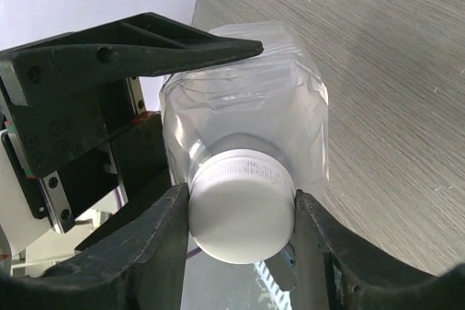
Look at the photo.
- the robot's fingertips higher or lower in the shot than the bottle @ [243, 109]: lower
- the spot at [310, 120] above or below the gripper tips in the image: above
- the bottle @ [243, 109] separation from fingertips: 4.1 centimeters
